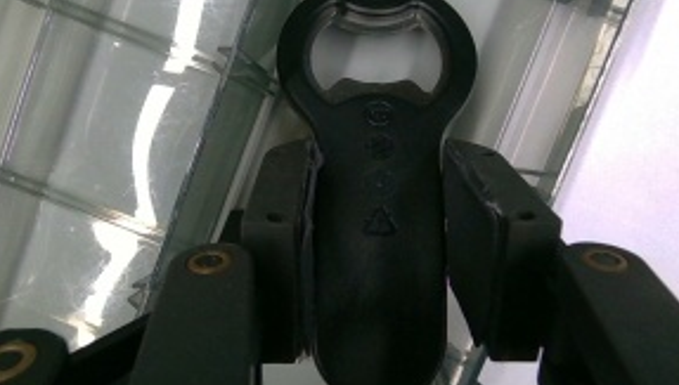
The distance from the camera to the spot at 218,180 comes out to 13.7cm.
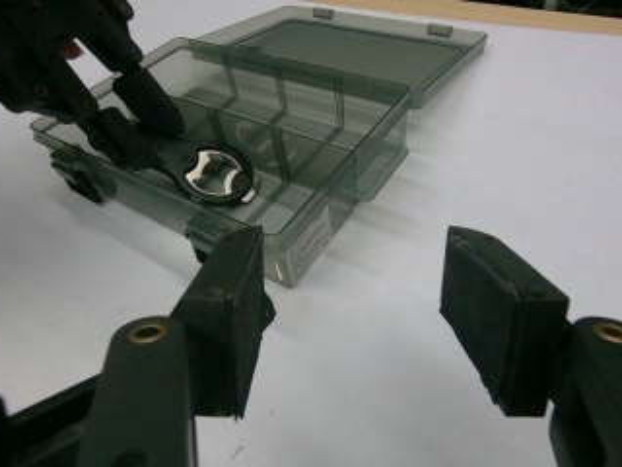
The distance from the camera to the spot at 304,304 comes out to 20.0cm.
